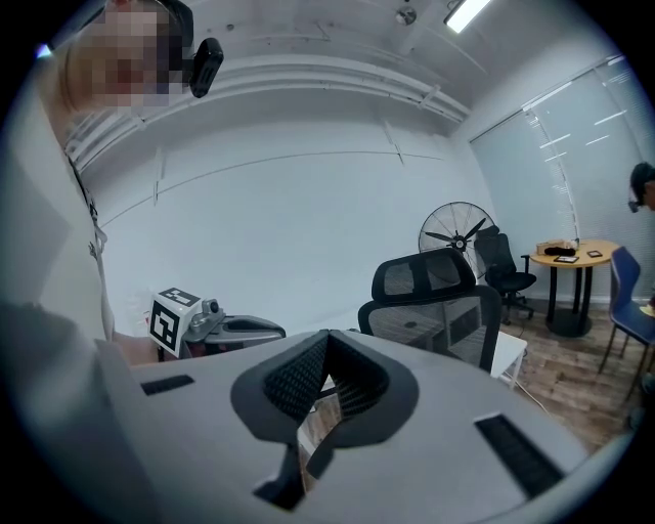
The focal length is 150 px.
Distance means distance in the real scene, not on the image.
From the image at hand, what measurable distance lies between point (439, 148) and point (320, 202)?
6.895ft

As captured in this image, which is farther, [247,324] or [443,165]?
[443,165]

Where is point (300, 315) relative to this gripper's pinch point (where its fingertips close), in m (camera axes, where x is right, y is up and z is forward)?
(-0.225, -0.411, 1.069)

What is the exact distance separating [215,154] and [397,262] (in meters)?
1.751

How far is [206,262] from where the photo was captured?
1.047 m

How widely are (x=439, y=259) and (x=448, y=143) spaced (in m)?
2.772

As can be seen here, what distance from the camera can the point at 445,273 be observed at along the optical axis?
47.0cm

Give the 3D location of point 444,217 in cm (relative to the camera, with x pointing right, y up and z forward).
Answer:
(112.4, 39.0, 129.0)

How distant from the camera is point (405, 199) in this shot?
4.835 ft

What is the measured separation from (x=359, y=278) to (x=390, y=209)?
0.744 metres

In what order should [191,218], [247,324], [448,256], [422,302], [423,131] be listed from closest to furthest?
[247,324], [448,256], [422,302], [191,218], [423,131]

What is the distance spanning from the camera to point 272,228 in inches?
46.48

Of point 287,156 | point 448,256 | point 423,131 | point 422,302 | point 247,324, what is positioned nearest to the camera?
point 247,324

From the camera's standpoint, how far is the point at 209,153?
1.090 metres

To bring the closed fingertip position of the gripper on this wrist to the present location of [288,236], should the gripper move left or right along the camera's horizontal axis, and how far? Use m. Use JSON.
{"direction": "left", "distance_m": 0.323}

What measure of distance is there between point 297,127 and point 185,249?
1554 mm

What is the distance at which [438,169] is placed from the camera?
1.662 metres

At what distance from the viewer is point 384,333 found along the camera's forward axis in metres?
0.593

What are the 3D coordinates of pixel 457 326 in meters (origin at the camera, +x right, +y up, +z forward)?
(0.462, -0.251, 0.437)

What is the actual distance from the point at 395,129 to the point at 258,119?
1.643 m

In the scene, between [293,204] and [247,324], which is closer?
[247,324]

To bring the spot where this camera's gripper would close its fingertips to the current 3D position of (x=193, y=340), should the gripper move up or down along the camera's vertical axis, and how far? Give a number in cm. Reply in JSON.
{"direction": "down", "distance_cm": 4.9}

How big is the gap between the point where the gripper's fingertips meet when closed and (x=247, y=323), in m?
0.172

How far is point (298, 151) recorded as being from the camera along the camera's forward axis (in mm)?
1274

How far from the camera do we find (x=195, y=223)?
3.422ft

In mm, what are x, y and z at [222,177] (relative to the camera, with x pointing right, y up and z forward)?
(-936, 698, 1111)

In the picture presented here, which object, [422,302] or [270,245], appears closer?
[422,302]
